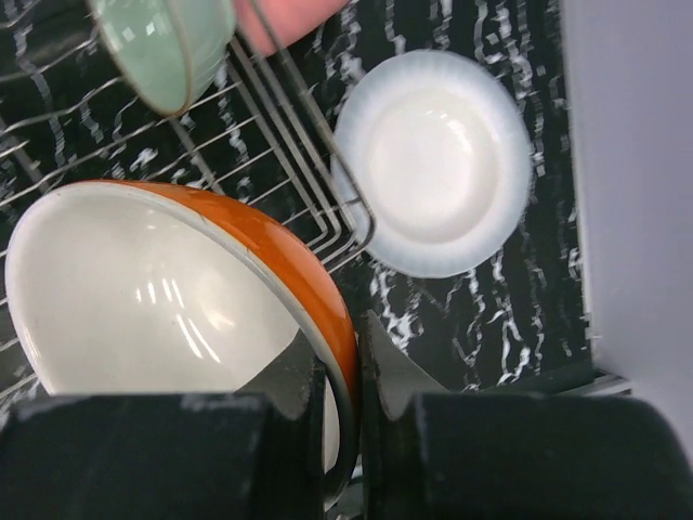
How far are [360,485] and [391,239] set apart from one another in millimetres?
254

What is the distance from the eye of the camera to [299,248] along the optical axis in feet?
0.397

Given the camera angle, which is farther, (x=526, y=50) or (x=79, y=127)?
(x=526, y=50)

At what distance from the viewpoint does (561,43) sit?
0.481 meters

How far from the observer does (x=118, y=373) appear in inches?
6.32

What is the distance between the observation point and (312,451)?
2.79 inches

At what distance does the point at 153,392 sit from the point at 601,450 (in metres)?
0.165

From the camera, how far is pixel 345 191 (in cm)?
37.4

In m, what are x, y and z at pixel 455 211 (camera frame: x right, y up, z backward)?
(0.107, 0.054, -0.436)

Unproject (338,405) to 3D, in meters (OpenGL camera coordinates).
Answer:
(-0.003, -0.035, -0.105)

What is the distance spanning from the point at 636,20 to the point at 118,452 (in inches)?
23.47

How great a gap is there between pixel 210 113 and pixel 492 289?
341 mm

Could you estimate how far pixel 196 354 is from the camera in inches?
6.59

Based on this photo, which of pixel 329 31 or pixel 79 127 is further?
pixel 329 31

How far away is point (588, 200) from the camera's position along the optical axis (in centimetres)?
51.8

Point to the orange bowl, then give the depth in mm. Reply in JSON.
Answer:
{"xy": [152, 293], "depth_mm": 160}

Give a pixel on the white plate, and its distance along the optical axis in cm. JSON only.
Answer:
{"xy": [433, 163], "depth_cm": 42.9}

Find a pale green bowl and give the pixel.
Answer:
(162, 49)

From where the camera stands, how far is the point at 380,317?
436 mm

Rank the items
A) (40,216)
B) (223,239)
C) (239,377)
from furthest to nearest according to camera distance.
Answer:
(239,377), (40,216), (223,239)
